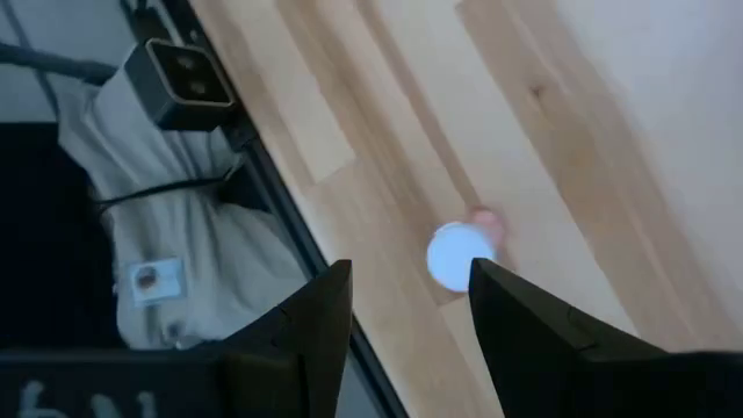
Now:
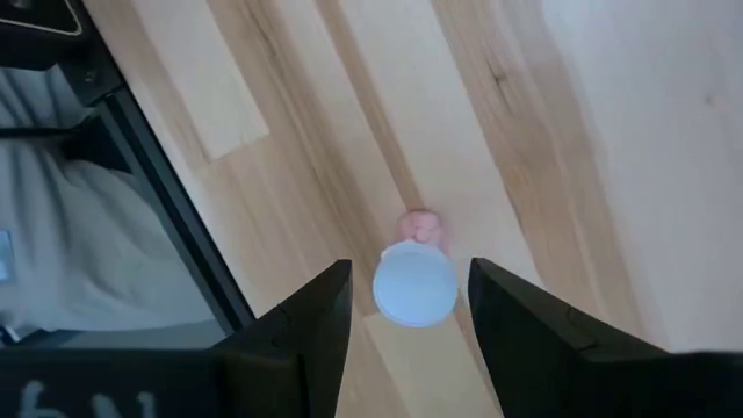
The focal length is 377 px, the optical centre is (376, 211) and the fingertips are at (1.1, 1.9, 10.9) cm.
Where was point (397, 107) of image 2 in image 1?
[453, 127]
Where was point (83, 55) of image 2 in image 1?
[233, 121]
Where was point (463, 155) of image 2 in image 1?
[513, 158]
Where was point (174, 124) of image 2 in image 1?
[290, 160]
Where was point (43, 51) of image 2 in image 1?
[210, 121]
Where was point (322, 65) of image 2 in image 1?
[392, 103]
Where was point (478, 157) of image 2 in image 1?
[528, 160]
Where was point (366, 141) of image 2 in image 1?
[430, 157]
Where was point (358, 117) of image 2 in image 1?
[422, 139]
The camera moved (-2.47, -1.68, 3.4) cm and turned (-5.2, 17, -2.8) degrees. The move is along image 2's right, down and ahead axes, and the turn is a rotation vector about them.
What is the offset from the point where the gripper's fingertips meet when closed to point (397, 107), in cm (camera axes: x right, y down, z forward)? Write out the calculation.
Same point in image 1: (453, 127)
Lens distortion: small
Corrected for the turn = (453, 127) rotated by (5.2, -17, 2.8) degrees = (345, 93)
Parallax in x = 345 - 397 = -52 px
Pixels from centre = 345 - 376 = -31 px
Depth = (focal length × move right - pixels from centre × move ahead) / parallax = (377 × (-2.47) - (-31) × 3.4) / (-52) = (-931.19 - (-105.4)) / (-52) = -825.79 / (-52) = 15.9 cm
Right of the camera = (x - centre x) × depth / focal length = (397 - 376) × 15.9 / 377 = 0.9 cm
Down from the camera = (y - centre y) × depth / focal length = (107 - 211) × 15.9 / 377 = -4.4 cm
From the fingertips = (right, down, depth) - fingertips = (0.9, -4.4, 15.9) - (1.1, 1.9, 10.9) = (-0.2, -6.3, 5.0) cm
Would closing now pinch that exact spot? no
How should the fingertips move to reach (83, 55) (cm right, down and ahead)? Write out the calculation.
Same point in image 1: (233, 121)
Lens distortion: small
Corrected for the turn = (233, 121) rotated by (5.2, -17, 2.8) degrees = (83, 52)
Parallax in y = 52 - 55 = -3 px, too small to triangulate
Estimated depth ≈ 16.6 cm
Right of the camera ≈ -13.1 cm
Down from the camera ≈ -7.0 cm
From the fingertips = (right, down, depth) - fingertips = (-13.1, -7.0, 16.6) - (1.1, 1.9, 10.9) = (-14.2, -8.9, 5.7) cm
Would closing now pinch that exact spot? no
